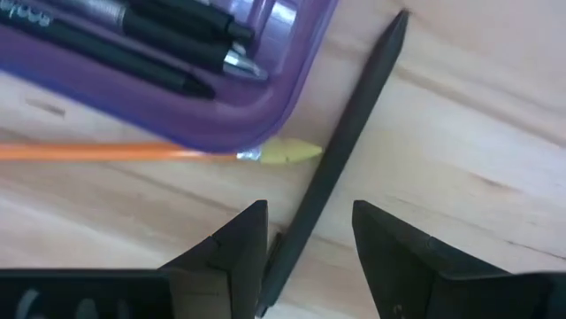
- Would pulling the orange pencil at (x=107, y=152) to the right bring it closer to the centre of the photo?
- Yes
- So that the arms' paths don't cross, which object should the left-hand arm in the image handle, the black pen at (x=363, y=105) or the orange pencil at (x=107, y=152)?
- The orange pencil
